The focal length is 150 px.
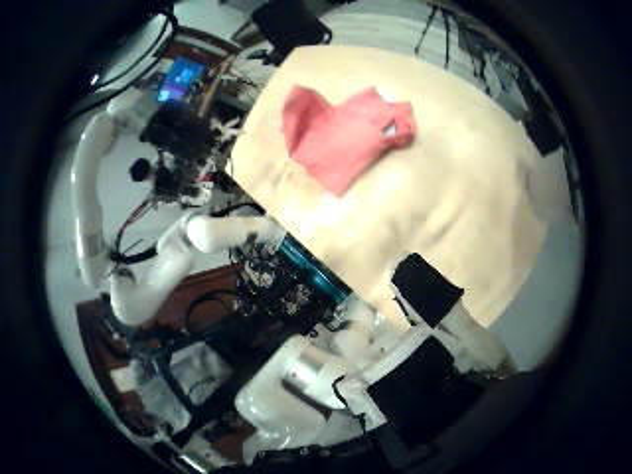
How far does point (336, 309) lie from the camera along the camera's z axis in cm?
49.4

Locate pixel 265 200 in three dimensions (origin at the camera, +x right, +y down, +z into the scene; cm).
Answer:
(-17.6, -12.5, 55.4)

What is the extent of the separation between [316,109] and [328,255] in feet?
1.40

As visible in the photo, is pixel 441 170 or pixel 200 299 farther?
pixel 200 299

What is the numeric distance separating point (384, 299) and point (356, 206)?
0.885 feet

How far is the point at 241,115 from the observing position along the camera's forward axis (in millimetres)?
1678

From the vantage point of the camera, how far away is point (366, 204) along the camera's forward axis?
14.74 inches

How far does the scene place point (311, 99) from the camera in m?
0.30

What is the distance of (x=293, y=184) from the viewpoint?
1.584 ft

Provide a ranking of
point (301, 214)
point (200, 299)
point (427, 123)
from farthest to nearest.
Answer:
point (200, 299) > point (301, 214) > point (427, 123)

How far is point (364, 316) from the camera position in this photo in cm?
35.6

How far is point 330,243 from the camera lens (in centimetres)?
43.8

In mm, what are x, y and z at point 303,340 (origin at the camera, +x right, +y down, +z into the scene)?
(-16, 206, 246)

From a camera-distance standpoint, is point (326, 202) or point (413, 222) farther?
point (326, 202)

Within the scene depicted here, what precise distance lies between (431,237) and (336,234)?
9.89 inches

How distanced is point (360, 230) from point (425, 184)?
8.00 inches

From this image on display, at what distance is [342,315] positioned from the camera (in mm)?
474

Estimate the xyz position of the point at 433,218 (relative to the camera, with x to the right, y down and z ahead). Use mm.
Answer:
(291, -35, 293)

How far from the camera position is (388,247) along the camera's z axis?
35.7 centimetres

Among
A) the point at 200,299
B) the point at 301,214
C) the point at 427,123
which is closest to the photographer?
the point at 427,123

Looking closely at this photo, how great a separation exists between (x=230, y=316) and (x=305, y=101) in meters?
0.97

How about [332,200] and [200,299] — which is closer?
[332,200]

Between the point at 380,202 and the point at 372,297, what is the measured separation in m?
0.26
